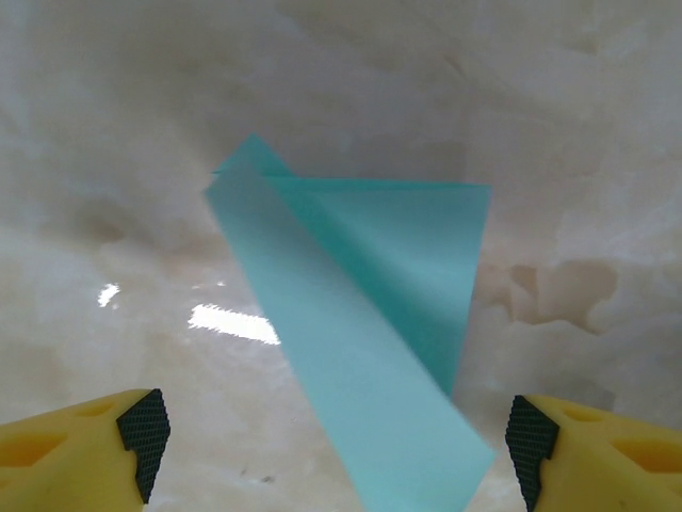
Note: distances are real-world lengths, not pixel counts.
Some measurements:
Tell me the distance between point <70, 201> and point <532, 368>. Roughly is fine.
16 cm
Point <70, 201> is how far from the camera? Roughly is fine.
12 cm
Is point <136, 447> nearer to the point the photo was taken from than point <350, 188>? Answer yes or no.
Yes
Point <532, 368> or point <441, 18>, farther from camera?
Point <532, 368>
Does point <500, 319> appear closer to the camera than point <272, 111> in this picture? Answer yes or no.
No
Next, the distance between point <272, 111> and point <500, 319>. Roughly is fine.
10 cm
